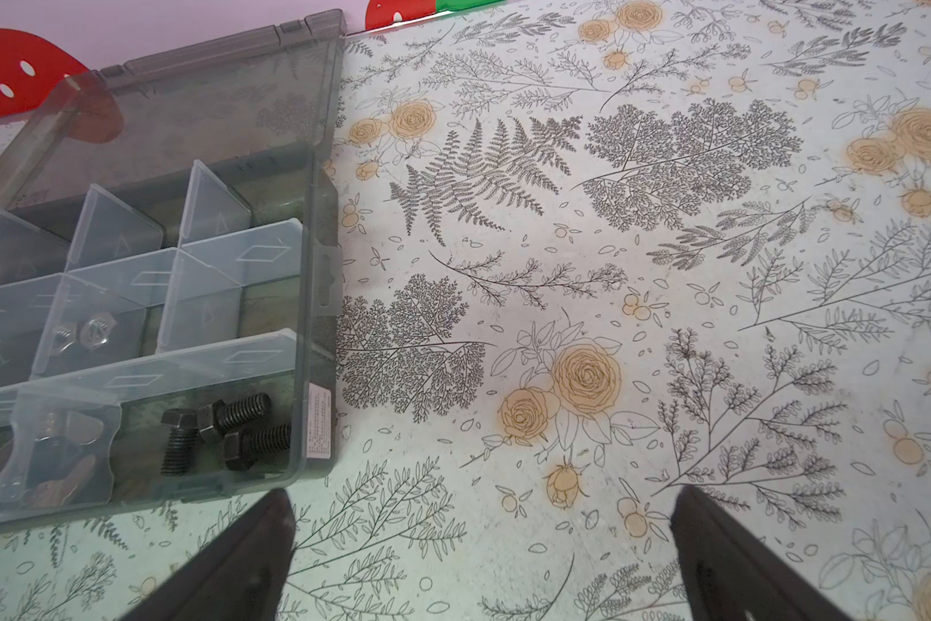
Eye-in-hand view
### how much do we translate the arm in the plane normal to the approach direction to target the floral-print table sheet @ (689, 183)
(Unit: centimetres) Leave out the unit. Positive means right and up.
(+14.5, +2.6)

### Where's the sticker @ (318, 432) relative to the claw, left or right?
left

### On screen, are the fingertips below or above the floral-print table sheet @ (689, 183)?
below

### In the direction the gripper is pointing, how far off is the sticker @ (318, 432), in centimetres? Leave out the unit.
9.0

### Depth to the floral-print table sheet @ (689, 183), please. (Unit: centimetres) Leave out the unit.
26.9

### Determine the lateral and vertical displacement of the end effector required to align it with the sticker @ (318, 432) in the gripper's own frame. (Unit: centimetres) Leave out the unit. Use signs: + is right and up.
(-8.4, -6.7)

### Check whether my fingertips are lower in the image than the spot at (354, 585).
no

